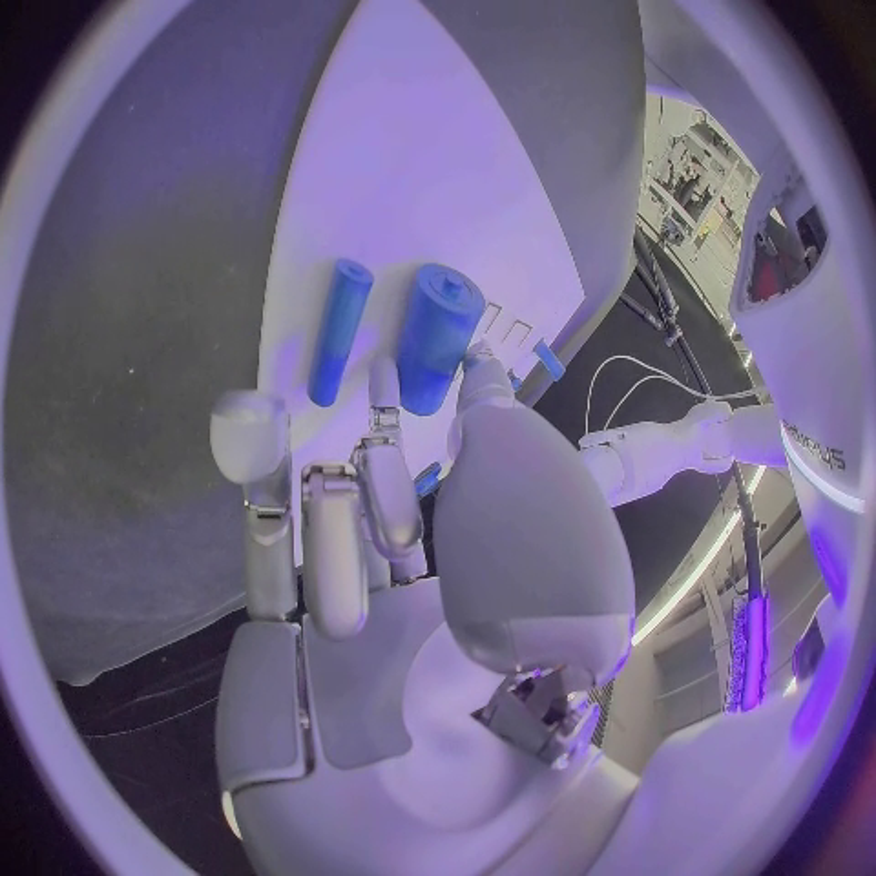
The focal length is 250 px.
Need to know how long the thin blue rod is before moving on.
It comes to about 49 mm.
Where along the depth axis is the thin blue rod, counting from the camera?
81 mm, roughly.
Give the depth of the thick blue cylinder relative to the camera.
Around 101 mm.
